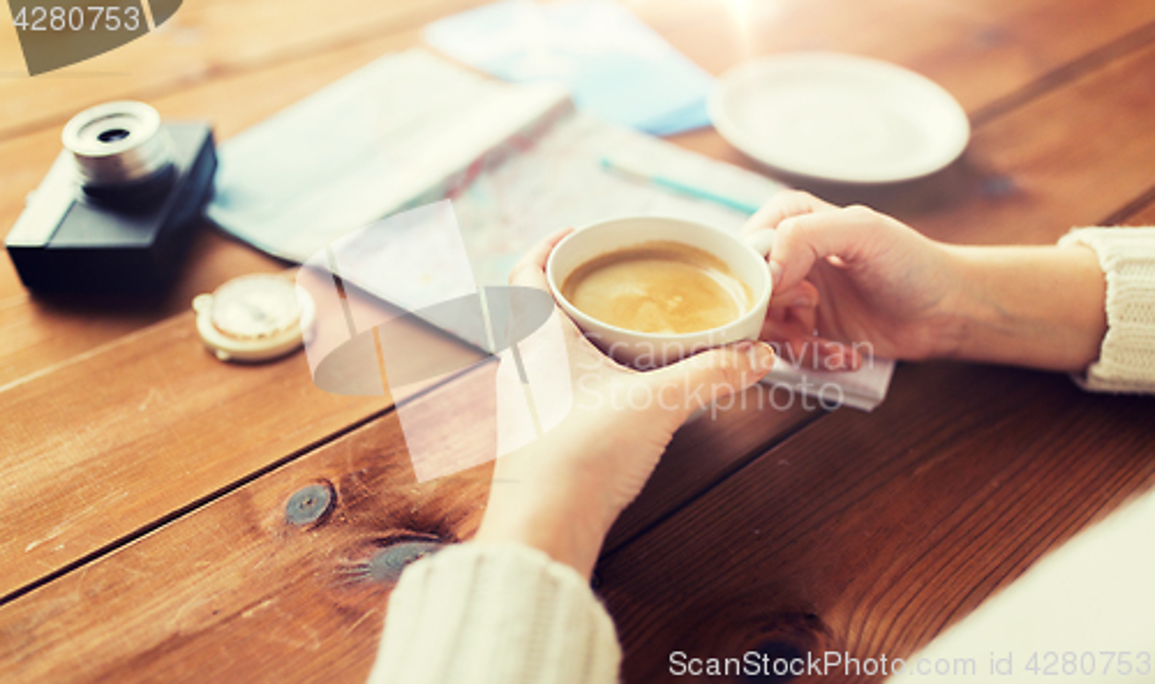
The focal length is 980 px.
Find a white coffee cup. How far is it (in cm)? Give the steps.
Pixel: (668, 232)
Edge pixels: (546, 276), (768, 294)
Size in pixels = √((768 − 546)² + (294 − 276)²) = 223 px
Actual size ≈ 9.0 cm
Distance = focal length × actual size / size in pixels = 980 × 9.0 / 223 = 39.6 cm
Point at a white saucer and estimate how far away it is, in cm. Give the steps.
Pixel: (839, 119)
Edge pixels: (710, 100), (969, 135)
Size in pixels = √((969 − 710)² + (135 − 100)²) = 261 px
Actual size ≈ 15.4 cm
Distance = focal length × actual size / size in pixels = 980 × 15.4 / 261 = 57.8 cm
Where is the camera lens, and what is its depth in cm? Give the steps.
Pixel: (118, 146)
Edge pixels: (65, 142), (169, 151)
Size in pixels = √((169 − 65)² + (151 − 142)²) = 104 px
Actual size ≈ 4.7 cm
Distance = focal length × actual size / size in pixels = 980 × 4.7 / 104 = 44.3 cm
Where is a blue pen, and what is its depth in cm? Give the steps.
Pixel: (677, 186)
Edge pixels: (601, 160), (756, 209)
Size in pixels = √((756 − 601)² + (209 − 160)²) = 163 px
Actual size ≈ 8.9 cm
Distance = focal length × actual size / size in pixels = 980 × 8.9 / 163 = 53.5 cm
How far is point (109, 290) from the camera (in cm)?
45.2
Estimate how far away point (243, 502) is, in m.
0.376
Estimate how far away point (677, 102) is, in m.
0.591
